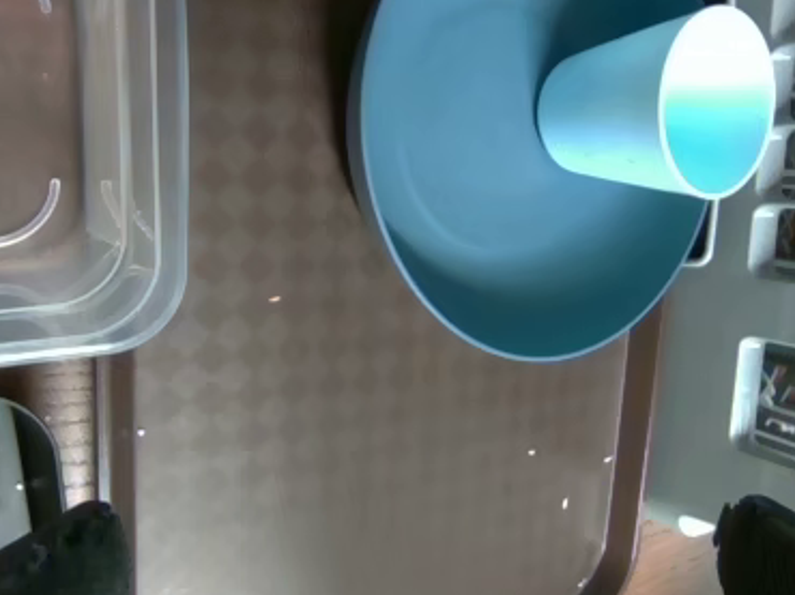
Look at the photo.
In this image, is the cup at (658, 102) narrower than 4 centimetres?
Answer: No
